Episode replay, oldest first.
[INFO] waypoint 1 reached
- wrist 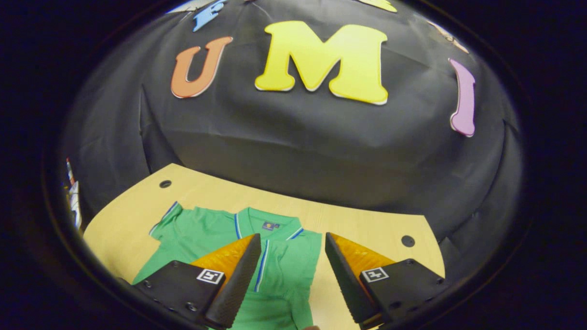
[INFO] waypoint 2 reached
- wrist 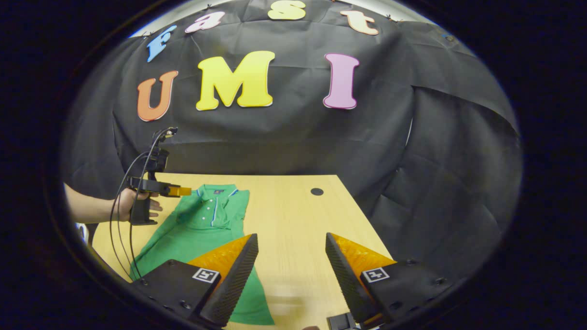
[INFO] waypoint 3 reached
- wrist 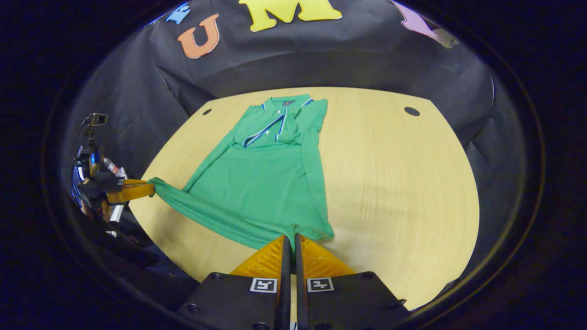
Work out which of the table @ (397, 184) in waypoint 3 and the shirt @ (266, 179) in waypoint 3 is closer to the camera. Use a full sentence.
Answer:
When the table @ (397, 184) in waypoint 3 and the shirt @ (266, 179) in waypoint 3 are compared by distance to the camera, the closer is the table.
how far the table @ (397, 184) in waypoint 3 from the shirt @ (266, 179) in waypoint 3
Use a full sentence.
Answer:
Going straight from the table @ (397, 184) in waypoint 3 to the shirt @ (266, 179) in waypoint 3 covers 248 millimetres.
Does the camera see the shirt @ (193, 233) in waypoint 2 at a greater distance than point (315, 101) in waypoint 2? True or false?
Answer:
false
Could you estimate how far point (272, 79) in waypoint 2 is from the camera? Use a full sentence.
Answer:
Point (272, 79) in waypoint 2 is at a depth of 542 millimetres.
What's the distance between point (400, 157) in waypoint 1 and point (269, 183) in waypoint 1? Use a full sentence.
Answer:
The segment joining point (400, 157) in waypoint 1 and point (269, 183) in waypoint 1 has a length of 418 millimetres.
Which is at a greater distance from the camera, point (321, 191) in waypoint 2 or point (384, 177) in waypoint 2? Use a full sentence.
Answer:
Checking point (321, 191) in waypoint 2 against point (384, 177) in waypoint 2, the farther from the camera turns out to be point (384, 177) in waypoint 2.
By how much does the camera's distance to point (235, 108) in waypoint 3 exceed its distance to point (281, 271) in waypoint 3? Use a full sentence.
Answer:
Point (235, 108) in waypoint 3 is farther from the camera than point (281, 271) in waypoint 3 by 500 millimetres.
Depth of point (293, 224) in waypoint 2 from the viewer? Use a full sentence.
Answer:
The distance from the camera to point (293, 224) in waypoint 2 is 438 millimetres.
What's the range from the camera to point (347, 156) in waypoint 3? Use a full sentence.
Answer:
Judging by eye, point (347, 156) in waypoint 3 is 296 millimetres from the camera.
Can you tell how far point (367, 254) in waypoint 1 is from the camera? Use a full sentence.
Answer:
Point (367, 254) in waypoint 1 has a depth from the camera of 89 millimetres.
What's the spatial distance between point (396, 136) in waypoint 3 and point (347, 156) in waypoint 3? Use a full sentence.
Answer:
From point (396, 136) in waypoint 3 to point (347, 156) in waypoint 3 it is 145 millimetres.
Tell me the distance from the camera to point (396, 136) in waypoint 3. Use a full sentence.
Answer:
The range from the camera to point (396, 136) in waypoint 3 is 301 millimetres.
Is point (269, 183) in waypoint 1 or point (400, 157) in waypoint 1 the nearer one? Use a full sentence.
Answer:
Between point (269, 183) in waypoint 1 and point (400, 157) in waypoint 1, the one that comes first in depth is point (400, 157) in waypoint 1.
